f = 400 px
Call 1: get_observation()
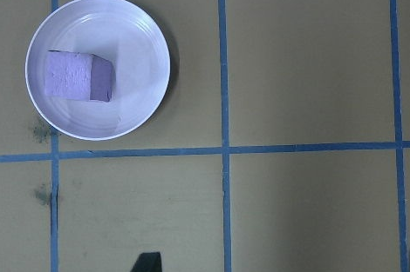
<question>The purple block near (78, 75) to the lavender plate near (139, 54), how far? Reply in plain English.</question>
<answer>Roughly 9.4 centimeters.</answer>
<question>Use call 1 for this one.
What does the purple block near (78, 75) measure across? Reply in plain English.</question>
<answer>roughly 5.9 centimeters</answer>
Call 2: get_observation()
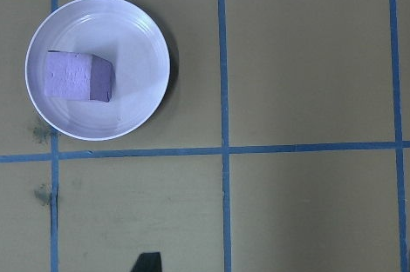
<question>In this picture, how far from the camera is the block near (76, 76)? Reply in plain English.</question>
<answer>That's 50.5 centimeters.</answer>
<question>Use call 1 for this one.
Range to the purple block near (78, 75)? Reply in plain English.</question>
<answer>Close to 50.6 centimeters.</answer>
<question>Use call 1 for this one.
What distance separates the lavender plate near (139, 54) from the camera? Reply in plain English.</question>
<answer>About 57.0 centimeters.</answer>
